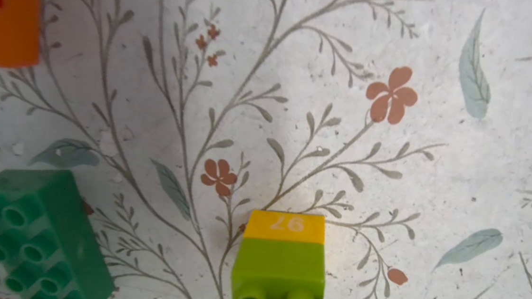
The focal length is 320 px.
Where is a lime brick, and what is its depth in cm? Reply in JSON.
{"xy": [278, 274], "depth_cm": 10.8}
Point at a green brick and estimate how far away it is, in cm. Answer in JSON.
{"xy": [39, 245], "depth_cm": 12.3}
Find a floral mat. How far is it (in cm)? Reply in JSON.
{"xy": [442, 38], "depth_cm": 10.0}
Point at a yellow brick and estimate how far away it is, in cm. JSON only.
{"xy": [284, 226], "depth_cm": 12.6}
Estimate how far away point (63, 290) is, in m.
0.137
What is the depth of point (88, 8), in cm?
10.3
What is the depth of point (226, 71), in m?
0.109
